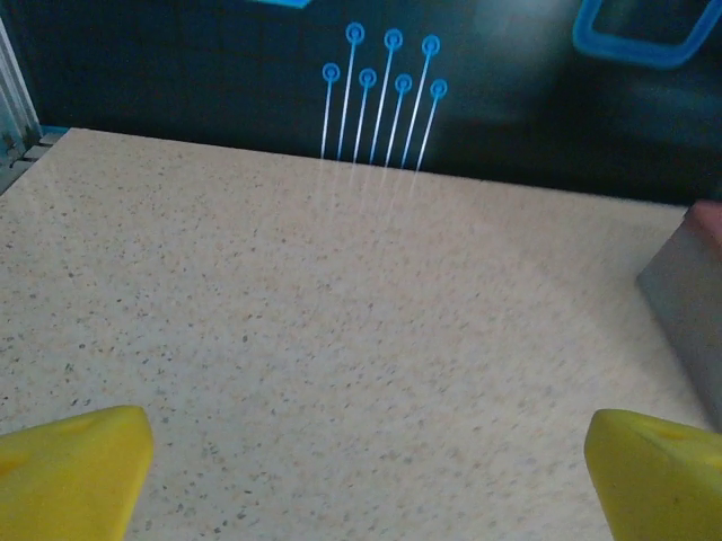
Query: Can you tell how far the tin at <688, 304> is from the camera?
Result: 34.0 centimetres.
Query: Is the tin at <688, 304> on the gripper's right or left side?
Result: Right.
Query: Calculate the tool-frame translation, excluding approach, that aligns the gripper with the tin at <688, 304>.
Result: 25.1 centimetres right; 10.6 centimetres down.
